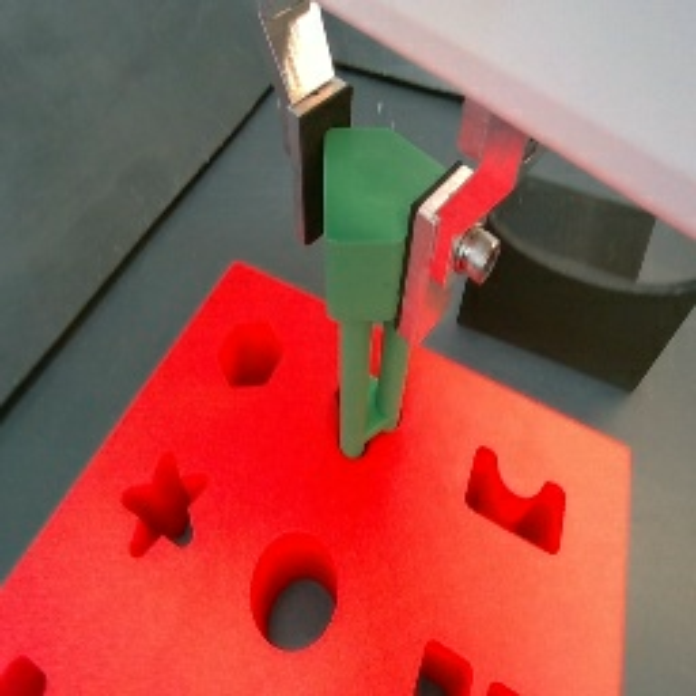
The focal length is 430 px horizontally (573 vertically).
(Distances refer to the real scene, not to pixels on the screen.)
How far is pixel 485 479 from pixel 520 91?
0.167 metres

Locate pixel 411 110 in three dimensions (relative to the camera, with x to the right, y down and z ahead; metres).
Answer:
(0.075, -0.188, 0.441)

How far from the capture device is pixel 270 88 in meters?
0.469

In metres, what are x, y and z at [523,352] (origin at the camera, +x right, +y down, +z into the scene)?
(0.126, 0.001, 0.291)

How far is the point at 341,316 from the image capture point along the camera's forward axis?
0.124m

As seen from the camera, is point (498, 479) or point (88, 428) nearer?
point (498, 479)

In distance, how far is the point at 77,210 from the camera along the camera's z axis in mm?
309

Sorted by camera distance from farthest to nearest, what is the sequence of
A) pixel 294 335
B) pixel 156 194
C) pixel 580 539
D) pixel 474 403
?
1. pixel 156 194
2. pixel 294 335
3. pixel 474 403
4. pixel 580 539

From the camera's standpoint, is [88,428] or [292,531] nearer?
[292,531]

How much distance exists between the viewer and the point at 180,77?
0.384 m

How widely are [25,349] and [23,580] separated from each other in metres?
0.150

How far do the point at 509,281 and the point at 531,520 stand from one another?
11.2 centimetres

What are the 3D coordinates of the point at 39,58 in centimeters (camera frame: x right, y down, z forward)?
(-21.1, -15.4, 29.6)

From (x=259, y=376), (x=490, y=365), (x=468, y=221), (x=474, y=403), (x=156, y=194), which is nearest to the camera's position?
(x=468, y=221)

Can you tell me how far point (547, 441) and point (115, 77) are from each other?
366mm

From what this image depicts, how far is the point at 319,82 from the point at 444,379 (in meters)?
0.130

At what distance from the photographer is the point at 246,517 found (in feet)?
0.605

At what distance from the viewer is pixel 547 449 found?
199 mm

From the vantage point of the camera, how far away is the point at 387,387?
0.566ft

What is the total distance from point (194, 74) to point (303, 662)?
1.277ft

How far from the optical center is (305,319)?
0.239 m

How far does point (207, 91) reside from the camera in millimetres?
408
